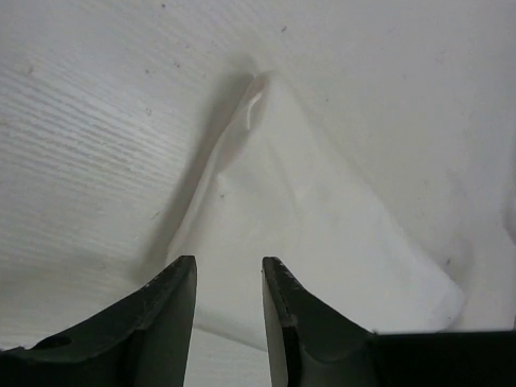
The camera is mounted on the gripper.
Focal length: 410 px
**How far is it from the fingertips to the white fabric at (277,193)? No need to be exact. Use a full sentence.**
The straight-line distance between the gripper tips and the white fabric at (277,193) is 0.10 metres.

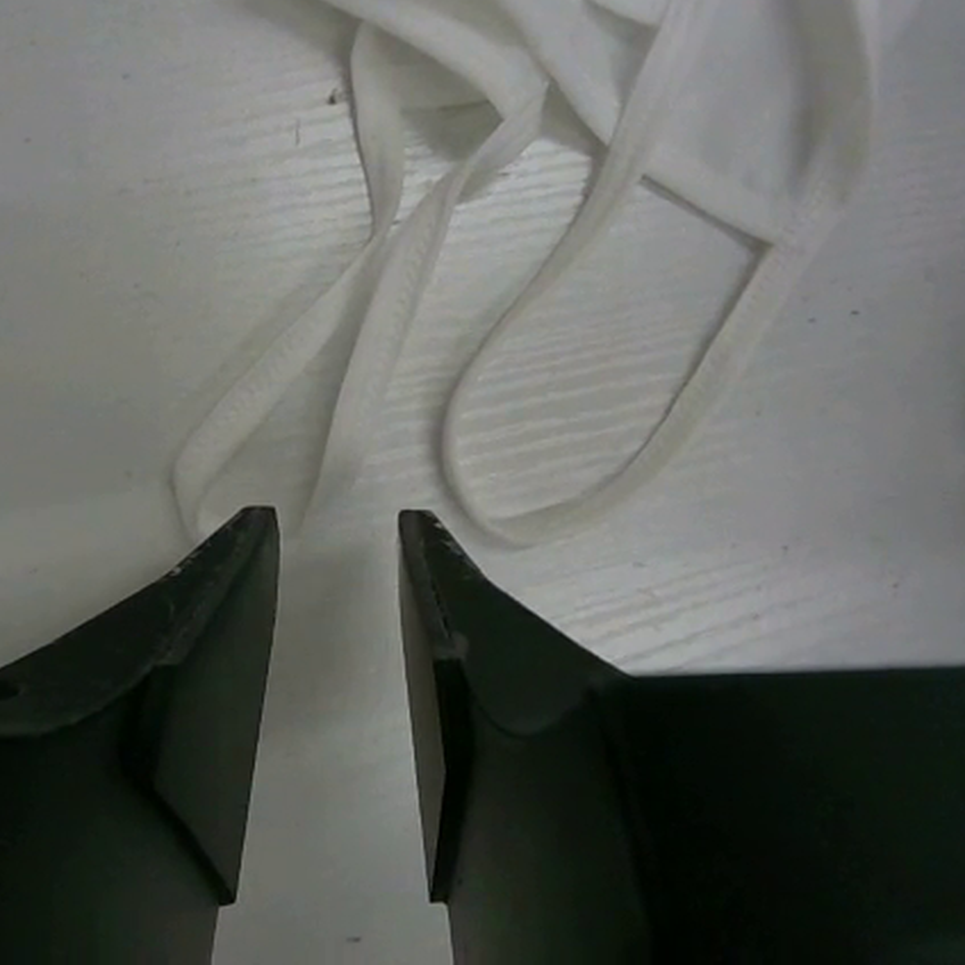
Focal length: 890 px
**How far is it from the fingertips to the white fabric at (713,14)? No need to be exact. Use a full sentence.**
The straight-line distance between the gripper tips and the white fabric at (713,14) is 0.13 metres.

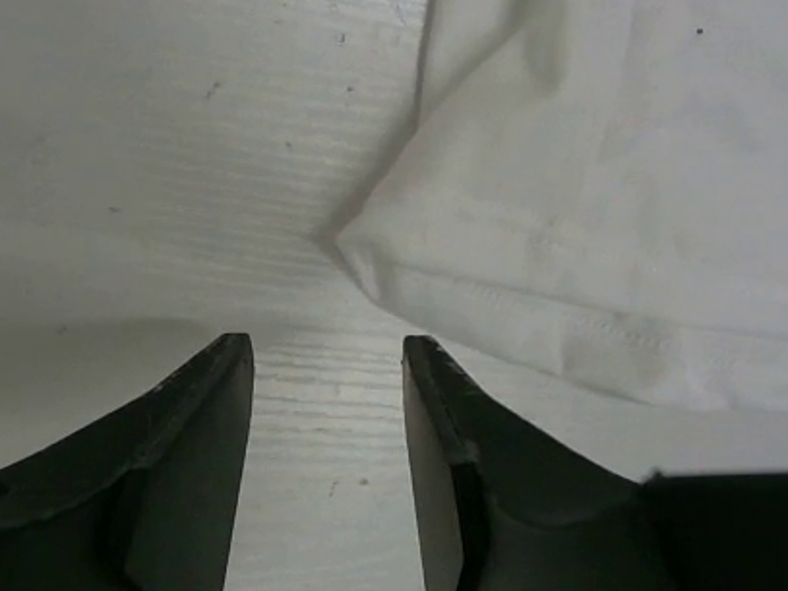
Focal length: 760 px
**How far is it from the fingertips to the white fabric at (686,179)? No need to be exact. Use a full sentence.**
The straight-line distance between the gripper tips and the white fabric at (686,179) is 0.11 metres.

